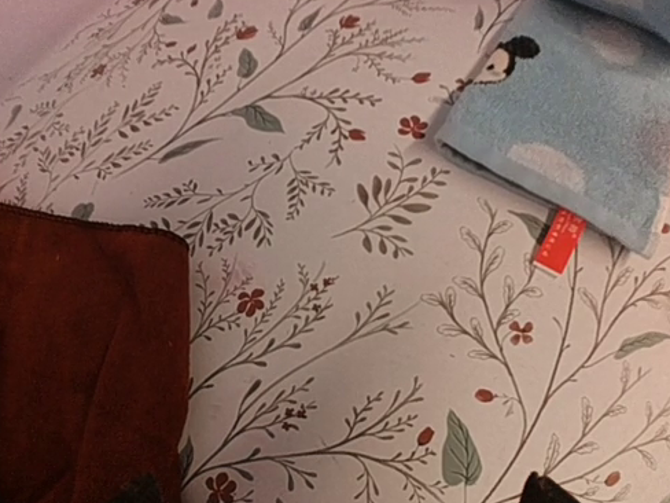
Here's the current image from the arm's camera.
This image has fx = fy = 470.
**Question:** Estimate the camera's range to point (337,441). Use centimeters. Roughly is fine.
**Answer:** Roughly 19 cm.

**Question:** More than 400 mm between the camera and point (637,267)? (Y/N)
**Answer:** N.

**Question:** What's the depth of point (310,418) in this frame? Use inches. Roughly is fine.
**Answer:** Roughly 8 in.

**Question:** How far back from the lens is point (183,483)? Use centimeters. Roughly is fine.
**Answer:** Roughly 19 cm.

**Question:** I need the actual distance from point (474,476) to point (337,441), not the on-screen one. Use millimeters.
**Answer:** Roughly 61 mm.

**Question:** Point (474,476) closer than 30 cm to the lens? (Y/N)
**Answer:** Y.

